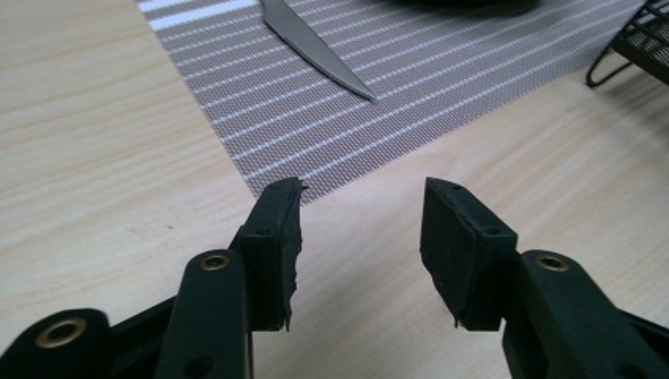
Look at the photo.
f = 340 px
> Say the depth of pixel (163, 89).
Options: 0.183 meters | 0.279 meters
0.183 meters
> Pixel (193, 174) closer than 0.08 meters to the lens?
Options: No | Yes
No
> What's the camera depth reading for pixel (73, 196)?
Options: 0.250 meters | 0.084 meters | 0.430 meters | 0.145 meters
0.145 meters
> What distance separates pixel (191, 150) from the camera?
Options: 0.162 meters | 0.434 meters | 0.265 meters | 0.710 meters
0.162 meters
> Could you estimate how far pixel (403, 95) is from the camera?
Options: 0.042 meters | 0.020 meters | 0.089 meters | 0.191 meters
0.191 meters
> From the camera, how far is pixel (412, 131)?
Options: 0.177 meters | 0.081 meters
0.177 meters
